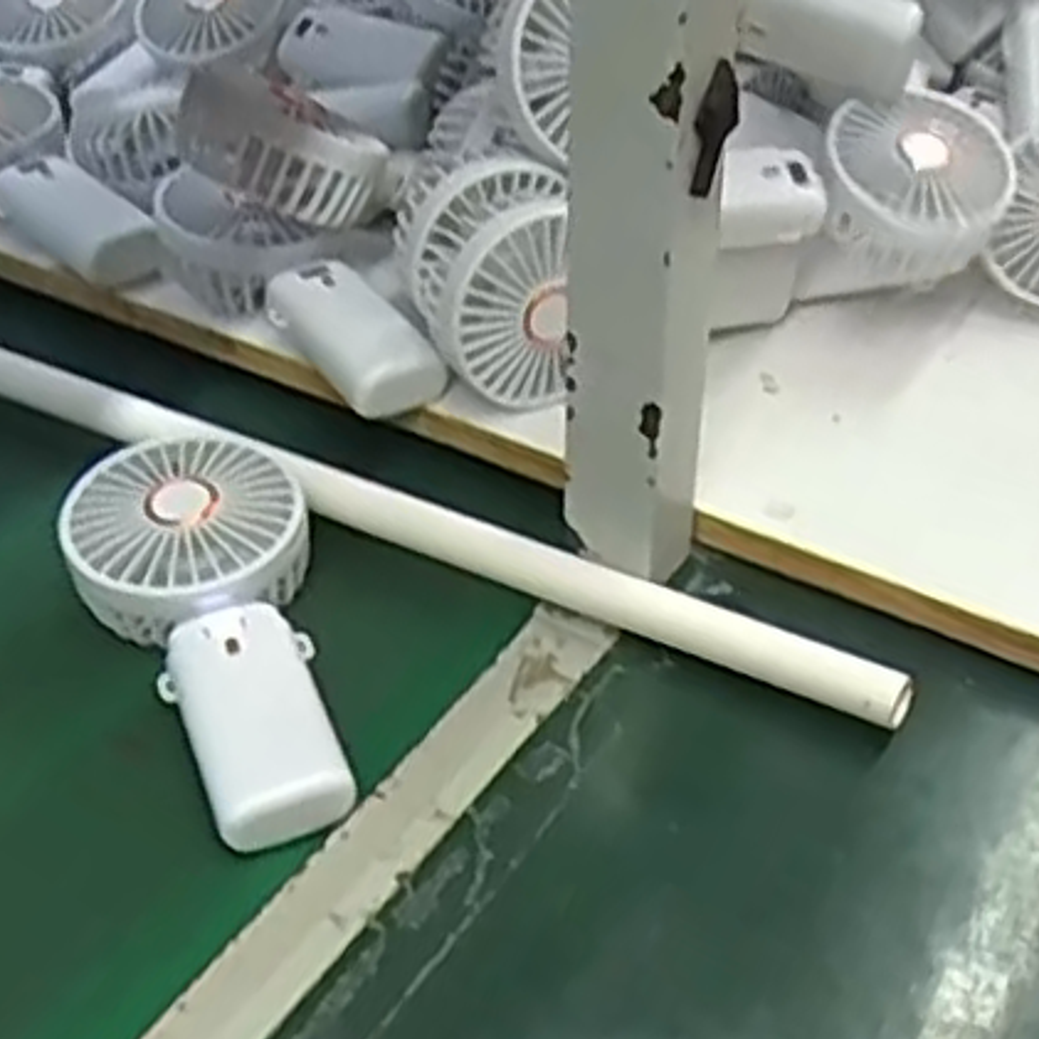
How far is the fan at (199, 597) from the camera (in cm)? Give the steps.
Opposite edges: (138, 442), (330, 827)
True size ≈ 15.7 cm
Apparent size = √((330 - 138)² + (827 - 442)²) = 430 px
Focal length ≈ 1380 px
Distance from the camera = focal length × true size / apparent size = 1380 × 15.7 / 430 = 50.4 cm
